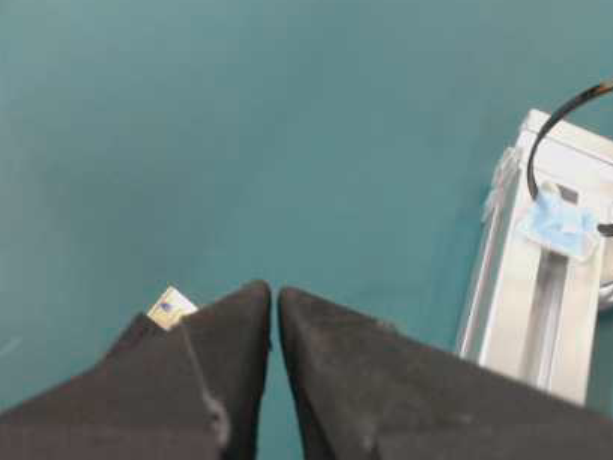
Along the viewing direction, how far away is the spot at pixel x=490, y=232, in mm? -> 300 mm.
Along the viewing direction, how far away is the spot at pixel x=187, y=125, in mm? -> 311 mm.
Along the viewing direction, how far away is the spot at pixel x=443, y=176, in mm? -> 326 mm.
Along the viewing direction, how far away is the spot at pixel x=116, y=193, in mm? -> 285 mm.
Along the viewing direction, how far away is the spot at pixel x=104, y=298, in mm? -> 260 mm.
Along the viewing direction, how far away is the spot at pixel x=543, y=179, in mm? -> 290 mm.
